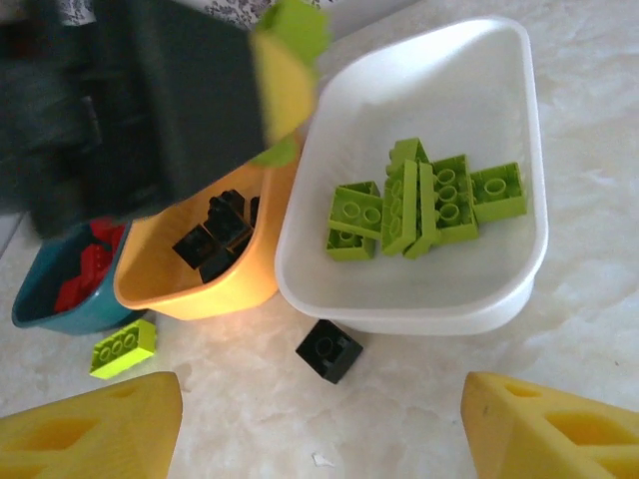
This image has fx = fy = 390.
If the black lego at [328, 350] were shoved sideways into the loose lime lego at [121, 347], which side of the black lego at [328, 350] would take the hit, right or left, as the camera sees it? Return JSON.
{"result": "left"}
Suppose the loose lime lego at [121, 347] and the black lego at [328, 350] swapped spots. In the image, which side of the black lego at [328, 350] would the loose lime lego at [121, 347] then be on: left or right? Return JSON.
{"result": "right"}
